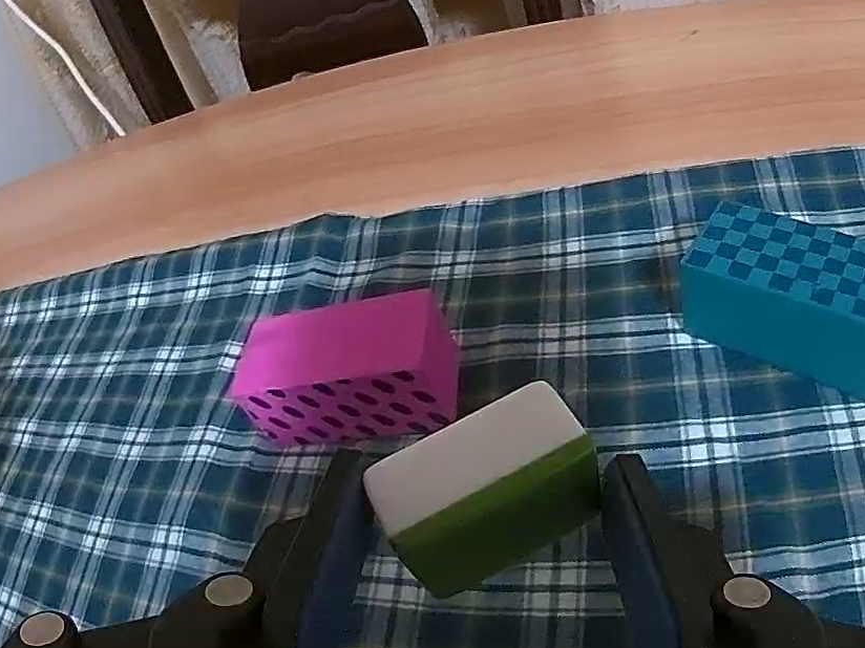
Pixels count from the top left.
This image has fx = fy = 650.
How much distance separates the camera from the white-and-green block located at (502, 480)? ~10.5 cm.
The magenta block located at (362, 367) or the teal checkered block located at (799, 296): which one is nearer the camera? The teal checkered block.
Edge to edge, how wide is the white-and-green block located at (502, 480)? ~3.8 cm.
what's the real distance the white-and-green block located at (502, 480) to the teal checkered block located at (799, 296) ~8.9 cm.
